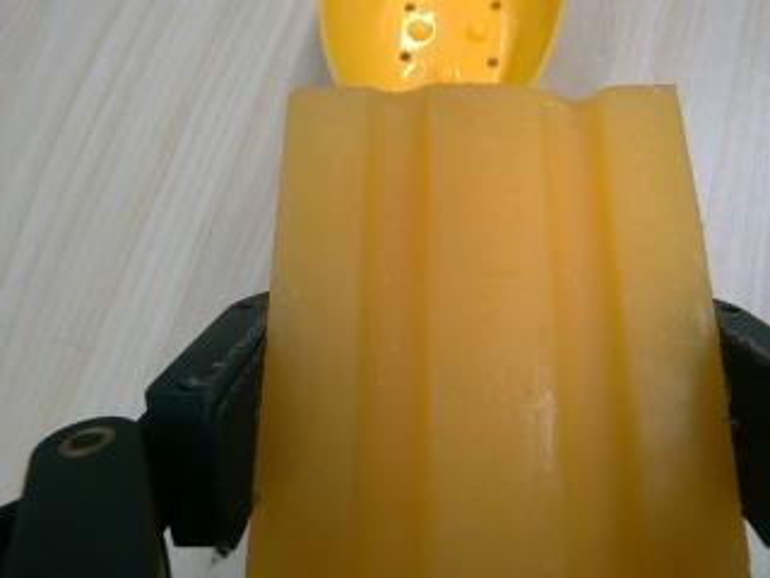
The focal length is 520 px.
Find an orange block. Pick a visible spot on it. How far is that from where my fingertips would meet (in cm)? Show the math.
Where the fingertips would meet: pixel (480, 319), depth ≈ 11.2 cm
Orange block: pixel (489, 350), depth ≈ 7.7 cm
Ahead = object depth − fingertip depth = 7.7 − 11.2 = -3.5 cm
Right of the fingertips ≈ -0.2 cm
Down from the fingertips ≈ 0.3 cm
Total distance = √(ahead² + right² + down²) = √((-3.5)² + (-0.2)² + 0.3²) = 3.5 cm
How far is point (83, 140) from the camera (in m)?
0.221
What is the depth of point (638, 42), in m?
0.211
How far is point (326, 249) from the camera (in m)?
0.082
